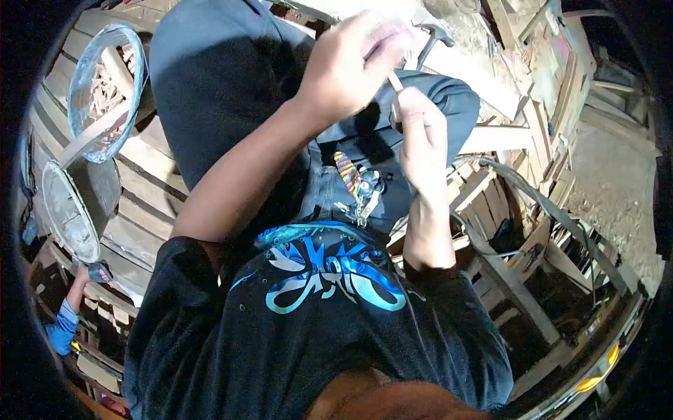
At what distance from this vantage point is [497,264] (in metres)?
0.531

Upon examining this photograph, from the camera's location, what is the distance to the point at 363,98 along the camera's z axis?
177mm

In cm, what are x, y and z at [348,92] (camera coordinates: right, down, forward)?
(0.4, -9.6, 16.4)

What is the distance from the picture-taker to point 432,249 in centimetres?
29.4

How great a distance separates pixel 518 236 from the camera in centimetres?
101.5

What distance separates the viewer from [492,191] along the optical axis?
0.789 meters

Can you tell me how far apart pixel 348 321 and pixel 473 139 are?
81.6 centimetres

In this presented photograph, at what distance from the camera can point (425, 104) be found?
18.3cm

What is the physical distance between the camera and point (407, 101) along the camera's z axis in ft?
0.588

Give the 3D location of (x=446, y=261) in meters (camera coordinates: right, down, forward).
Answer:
(0.164, 0.089, 0.310)

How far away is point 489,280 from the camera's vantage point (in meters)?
1.027

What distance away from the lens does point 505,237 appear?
3.261ft

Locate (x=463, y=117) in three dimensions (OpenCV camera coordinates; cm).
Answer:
(22.5, -16.8, 33.4)
